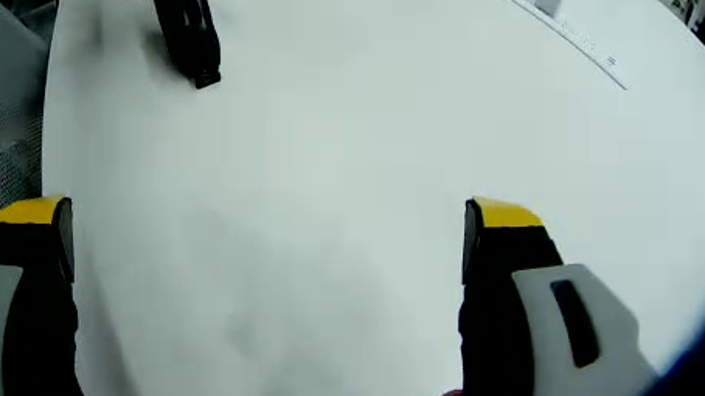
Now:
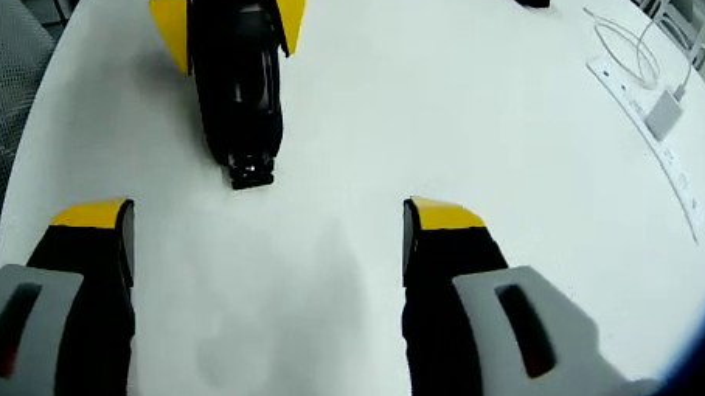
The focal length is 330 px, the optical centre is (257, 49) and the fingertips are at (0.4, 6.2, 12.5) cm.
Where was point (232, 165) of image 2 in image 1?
[194, 74]
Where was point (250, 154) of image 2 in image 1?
[203, 63]
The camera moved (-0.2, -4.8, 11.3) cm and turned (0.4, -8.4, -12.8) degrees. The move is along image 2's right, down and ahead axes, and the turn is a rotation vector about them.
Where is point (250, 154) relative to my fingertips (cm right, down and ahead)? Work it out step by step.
In image 1: (203, 63)
Lens distortion: small
With the camera's turn undone = (203, 63) rotated by (-0.4, 8.4, 12.8) degrees = (249, 58)
Parallax in y = 58 - 154 = -96 px
Pixels from centre = 58 - 49 = 9 px
Depth = (focal length × move down - pixels from centre × move ahead) / parallax = (330 × (-4.8) - 9 × 11.3) / (-96) = (-1584 - 101.7) / (-96) = -1685.7 / (-96) = 17.6 cm
Right of the camera ≈ -0.4 cm
Down from the camera ≈ 5.8 cm
From the fingertips = (right, down, depth) - fingertips = (-0.4, 5.8, 17.6) - (0.4, 6.2, 12.5) = (-0.8, -0.4, 5.1) cm
Between the fingers? no
